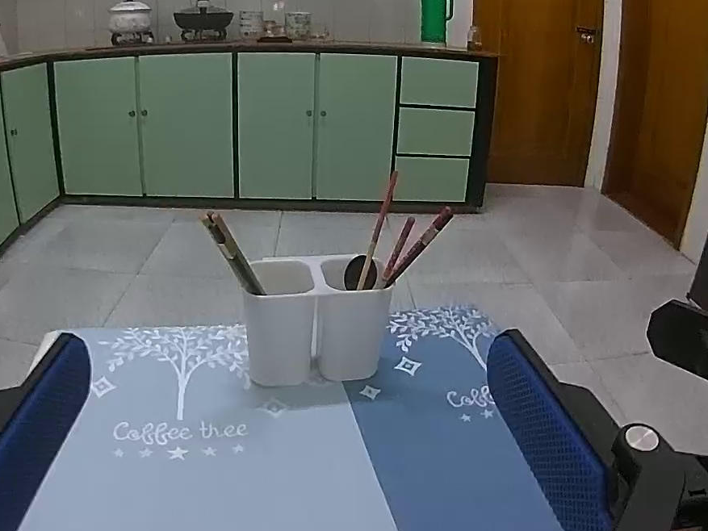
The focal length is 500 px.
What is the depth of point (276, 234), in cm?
212.6
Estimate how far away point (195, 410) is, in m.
0.46
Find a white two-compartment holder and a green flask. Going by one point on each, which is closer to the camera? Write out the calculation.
White two-compartment holder: at (308, 315), depth ≈ 47.2 cm
Green flask: at (438, 2), depth ≈ 206.0 cm
Compare the depths: 47.2 < 206.0
Closer: white two-compartment holder
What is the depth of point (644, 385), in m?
1.09
